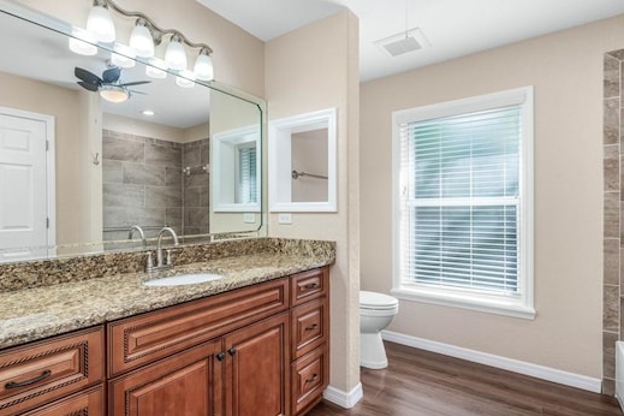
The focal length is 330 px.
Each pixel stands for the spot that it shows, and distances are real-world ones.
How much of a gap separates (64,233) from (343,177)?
4.95 feet

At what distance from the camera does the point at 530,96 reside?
2525mm

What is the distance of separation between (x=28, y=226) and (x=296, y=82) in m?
1.75

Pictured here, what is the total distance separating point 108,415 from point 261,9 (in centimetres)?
222

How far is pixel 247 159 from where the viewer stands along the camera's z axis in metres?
2.37

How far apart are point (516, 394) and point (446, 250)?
3.65 ft

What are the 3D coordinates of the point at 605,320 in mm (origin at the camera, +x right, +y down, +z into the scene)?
(1916, 739, 2302)

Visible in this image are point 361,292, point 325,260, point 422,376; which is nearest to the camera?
point 325,260

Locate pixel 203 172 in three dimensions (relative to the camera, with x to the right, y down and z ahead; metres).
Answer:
(-0.70, -0.23, 2.05)

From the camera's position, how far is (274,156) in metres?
2.37

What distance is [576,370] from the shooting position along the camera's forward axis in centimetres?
239

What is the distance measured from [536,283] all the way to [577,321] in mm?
321

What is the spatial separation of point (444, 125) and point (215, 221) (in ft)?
6.90

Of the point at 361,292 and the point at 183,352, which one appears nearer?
the point at 183,352

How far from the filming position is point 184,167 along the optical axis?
76.8 inches

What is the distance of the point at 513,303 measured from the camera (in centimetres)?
263

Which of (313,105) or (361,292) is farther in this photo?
(361,292)

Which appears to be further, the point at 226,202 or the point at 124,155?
the point at 226,202

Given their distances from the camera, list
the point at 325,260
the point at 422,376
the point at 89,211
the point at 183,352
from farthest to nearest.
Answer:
the point at 422,376 > the point at 325,260 > the point at 89,211 > the point at 183,352

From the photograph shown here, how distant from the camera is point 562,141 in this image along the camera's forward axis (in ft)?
8.00

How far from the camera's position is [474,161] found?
9.18ft

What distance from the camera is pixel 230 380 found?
1.42 meters

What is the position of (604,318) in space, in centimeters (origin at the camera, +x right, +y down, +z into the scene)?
(191, 72, 231)
